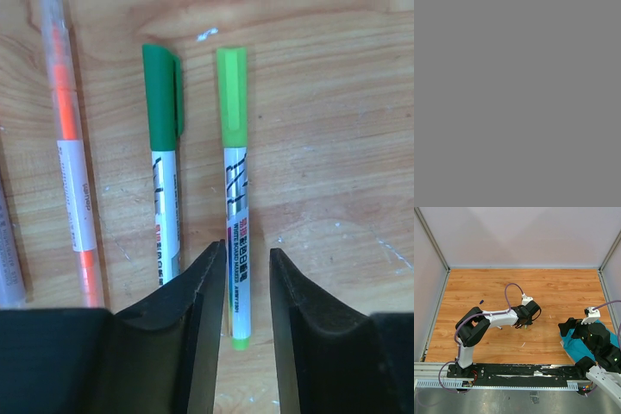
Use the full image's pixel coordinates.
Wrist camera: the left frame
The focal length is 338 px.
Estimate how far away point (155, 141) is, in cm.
14.1
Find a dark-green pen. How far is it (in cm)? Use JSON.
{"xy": [163, 165], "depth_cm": 14.4}
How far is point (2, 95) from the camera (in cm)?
14.1
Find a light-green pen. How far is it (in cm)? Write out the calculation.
Pixel: (235, 172)
Edges: (231, 47), (238, 349)
Apparent size = sqrt((238 - 231)**2 + (349 - 47)**2) = 302 px
Actual size ~ 14.2 cm
Distance from the camera = focal length * actual size / apparent size = 338 * 14.2 / 302 = 15.9 cm
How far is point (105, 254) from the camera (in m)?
0.16
